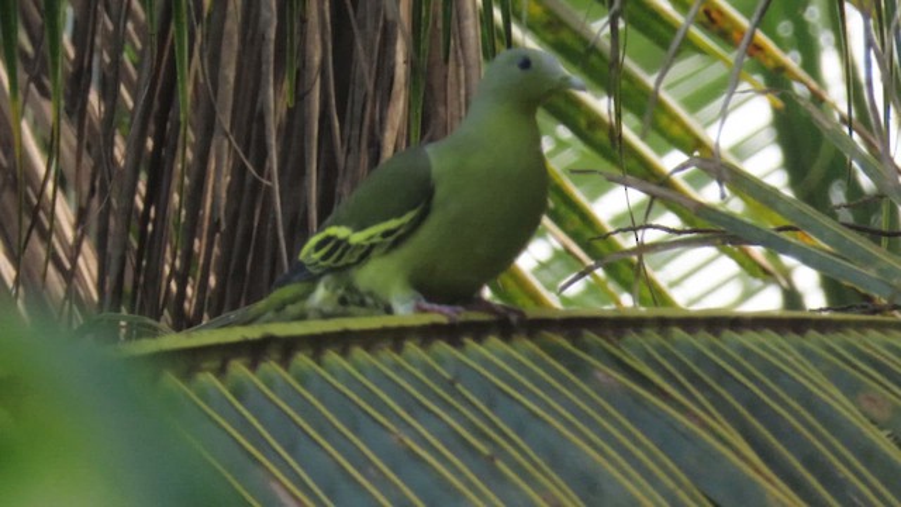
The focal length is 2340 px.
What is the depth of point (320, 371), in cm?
110.4
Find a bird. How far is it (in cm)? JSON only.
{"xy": [432, 211], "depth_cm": 130.0}
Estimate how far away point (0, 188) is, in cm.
149.0
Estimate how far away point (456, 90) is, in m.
1.434
